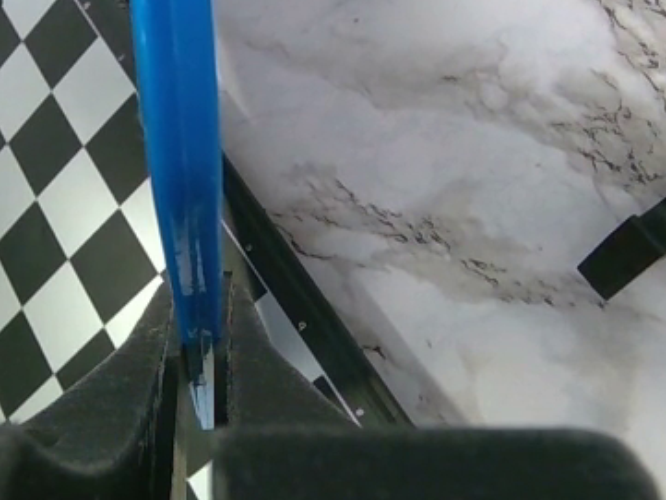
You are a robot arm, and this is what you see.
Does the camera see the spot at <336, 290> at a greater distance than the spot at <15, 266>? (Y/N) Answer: N.
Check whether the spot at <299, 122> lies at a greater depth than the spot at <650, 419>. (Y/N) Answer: Y.
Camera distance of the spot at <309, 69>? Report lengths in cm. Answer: 28.7 cm.
